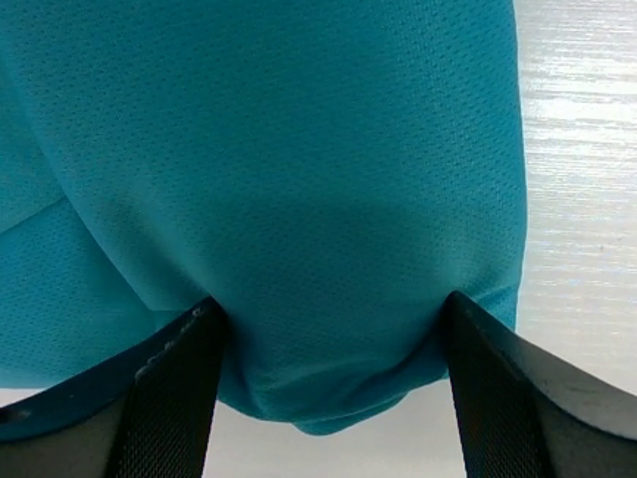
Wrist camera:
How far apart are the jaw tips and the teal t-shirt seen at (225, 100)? 5.9 centimeters
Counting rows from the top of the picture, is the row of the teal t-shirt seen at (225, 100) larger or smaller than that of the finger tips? smaller
